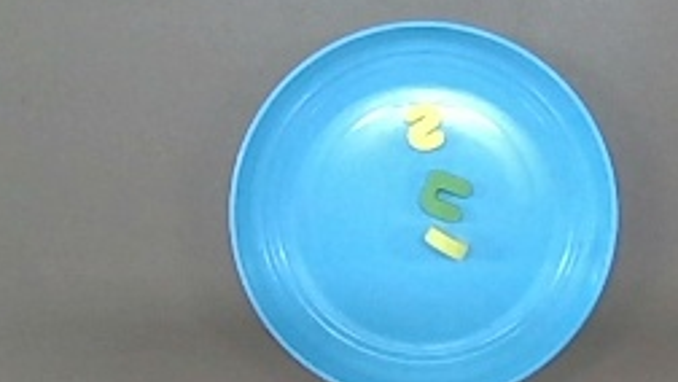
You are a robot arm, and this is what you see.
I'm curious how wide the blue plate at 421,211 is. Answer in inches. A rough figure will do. about 8 inches
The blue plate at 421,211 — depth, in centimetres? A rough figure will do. about 55 centimetres
